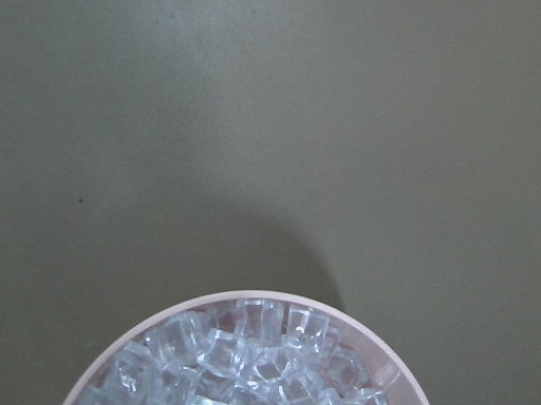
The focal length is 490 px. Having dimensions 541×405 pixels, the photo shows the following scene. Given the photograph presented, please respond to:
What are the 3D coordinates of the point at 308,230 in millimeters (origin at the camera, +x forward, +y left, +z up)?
(341, -26, -19)

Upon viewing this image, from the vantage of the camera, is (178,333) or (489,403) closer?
(178,333)

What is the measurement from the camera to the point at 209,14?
0.332 metres

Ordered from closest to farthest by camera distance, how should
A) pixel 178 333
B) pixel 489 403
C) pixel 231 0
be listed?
1. pixel 178 333
2. pixel 231 0
3. pixel 489 403

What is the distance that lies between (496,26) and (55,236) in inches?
13.59

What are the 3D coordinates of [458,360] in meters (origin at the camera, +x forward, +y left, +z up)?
(0.357, -0.133, -0.113)

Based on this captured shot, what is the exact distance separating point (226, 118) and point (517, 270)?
0.778 ft

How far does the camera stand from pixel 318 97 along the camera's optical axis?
343mm

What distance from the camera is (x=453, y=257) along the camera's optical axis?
0.357 metres

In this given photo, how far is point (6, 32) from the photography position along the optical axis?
1.024 feet

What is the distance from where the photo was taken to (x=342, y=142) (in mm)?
345

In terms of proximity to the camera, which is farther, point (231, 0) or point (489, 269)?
point (489, 269)

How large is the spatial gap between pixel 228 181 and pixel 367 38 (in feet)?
0.466

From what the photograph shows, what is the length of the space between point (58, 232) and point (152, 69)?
0.126 m

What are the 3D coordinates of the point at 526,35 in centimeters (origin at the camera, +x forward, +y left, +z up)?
(36.7, -18.9, 12.4)

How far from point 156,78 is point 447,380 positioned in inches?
11.56

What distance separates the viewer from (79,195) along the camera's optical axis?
318mm

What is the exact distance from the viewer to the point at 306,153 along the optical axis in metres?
0.342

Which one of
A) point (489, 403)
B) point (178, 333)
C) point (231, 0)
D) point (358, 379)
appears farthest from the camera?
point (489, 403)

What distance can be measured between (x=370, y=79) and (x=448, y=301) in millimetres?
168

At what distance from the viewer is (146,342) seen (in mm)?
241

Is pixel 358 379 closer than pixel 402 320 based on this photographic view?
Yes

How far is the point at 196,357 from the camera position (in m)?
0.260
